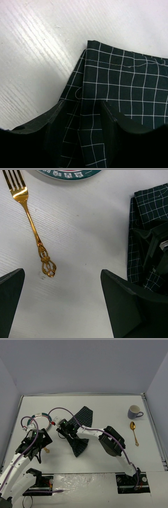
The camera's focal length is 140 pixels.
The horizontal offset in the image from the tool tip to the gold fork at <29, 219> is 0.060 m to the left.
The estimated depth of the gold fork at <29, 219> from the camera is 0.230 m.
